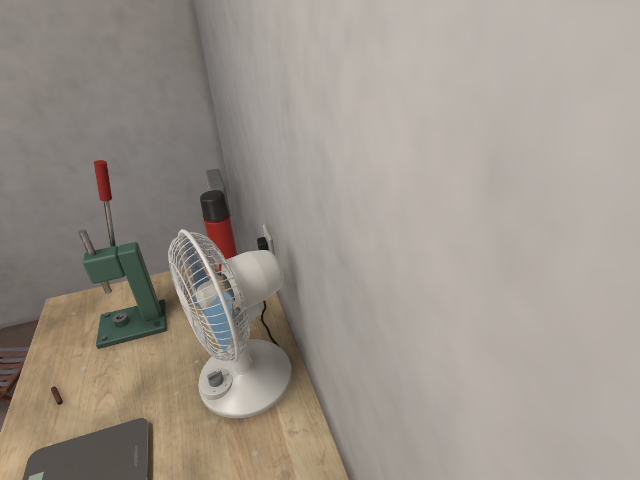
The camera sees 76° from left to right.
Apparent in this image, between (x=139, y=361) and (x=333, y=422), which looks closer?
(x=333, y=422)

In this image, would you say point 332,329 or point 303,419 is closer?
point 332,329

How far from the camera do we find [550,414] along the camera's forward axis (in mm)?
204

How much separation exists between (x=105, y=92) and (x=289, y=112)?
166.0 cm

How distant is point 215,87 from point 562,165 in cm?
172.3

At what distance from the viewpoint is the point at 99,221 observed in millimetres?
2149

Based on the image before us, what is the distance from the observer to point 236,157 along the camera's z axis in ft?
4.867

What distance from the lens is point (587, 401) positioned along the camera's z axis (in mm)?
179

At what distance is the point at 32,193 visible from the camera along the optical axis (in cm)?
197.6

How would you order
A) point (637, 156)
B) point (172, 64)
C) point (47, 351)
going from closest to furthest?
point (637, 156) → point (47, 351) → point (172, 64)

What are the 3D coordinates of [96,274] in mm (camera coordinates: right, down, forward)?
(-529, 82, 964)

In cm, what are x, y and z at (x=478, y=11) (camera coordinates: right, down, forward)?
(7.4, -10.7, 19.1)

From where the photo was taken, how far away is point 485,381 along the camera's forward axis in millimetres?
253

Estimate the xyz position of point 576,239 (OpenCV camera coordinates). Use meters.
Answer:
(0.105, 0.000, 0.166)

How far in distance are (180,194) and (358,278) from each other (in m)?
1.965

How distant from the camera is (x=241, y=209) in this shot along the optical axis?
1789 mm

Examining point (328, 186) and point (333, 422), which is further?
point (333, 422)

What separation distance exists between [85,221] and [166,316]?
1.322 metres

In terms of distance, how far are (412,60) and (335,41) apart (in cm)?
13.5

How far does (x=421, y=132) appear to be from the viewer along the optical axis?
26.0 centimetres

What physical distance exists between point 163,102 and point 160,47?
0.794 ft

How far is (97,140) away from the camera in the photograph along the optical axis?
195.0cm

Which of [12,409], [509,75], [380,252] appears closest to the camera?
[509,75]
